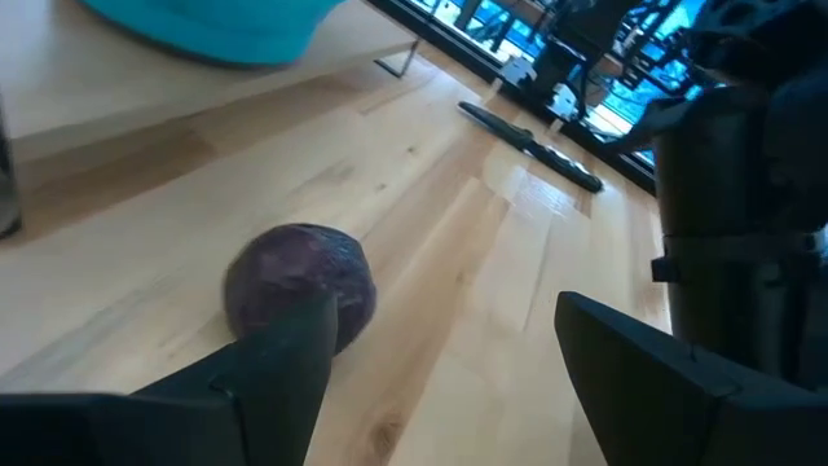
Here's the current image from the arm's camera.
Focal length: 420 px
Q: Relative to the black knife at 515,136, does the purple fruit at 303,260 belong to the background or the foreground of the shot?
A: the foreground
Q: For someone standing across from the camera and looking straight back at it, is the black knife at 515,136 to the left or right of the purple fruit at 303,260?
A: left
Q: Using column numbers that increase to the right, is the column of the black knife at 515,136 the smaller number compared with the purple fruit at 303,260?
A: no
Q: Sweeping your gaze up the frame from its lower edge, which would you notice first, the purple fruit at 303,260 or the black knife at 515,136?
A: the purple fruit
